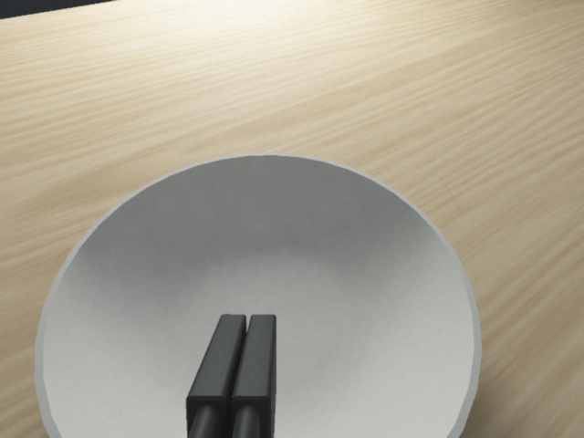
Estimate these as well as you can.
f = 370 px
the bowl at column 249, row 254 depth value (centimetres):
22.1
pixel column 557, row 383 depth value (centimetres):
17.7
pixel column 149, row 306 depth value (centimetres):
19.1
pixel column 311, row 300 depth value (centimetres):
20.1
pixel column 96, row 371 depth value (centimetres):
15.6
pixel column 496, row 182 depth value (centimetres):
27.8
